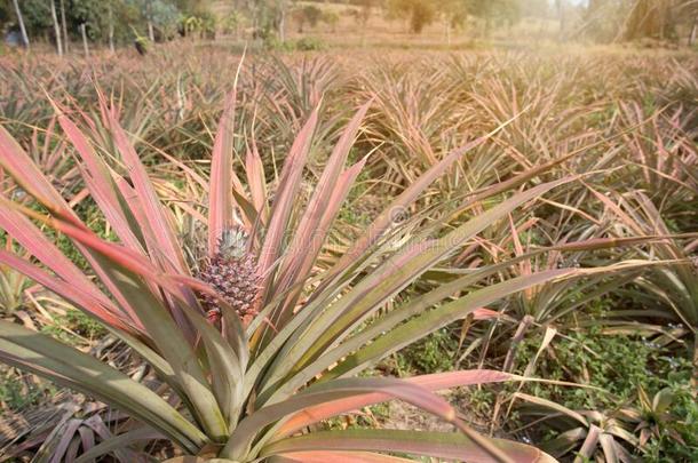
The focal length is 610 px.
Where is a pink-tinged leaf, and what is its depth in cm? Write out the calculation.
Position in the image: (326, 396)
Opposite edges: (232, 432), (445, 400)
Span in the image = sqrt((445 - 232)**2 + (432 - 400)**2) = 215 px
True span ~ 31.0 cm
Depth = focal length * true span / span in the image = 610 * 31.0 / 215 = 88.0 cm
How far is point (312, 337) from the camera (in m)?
1.094
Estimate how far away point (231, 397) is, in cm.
103.6
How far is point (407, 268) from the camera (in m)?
1.092
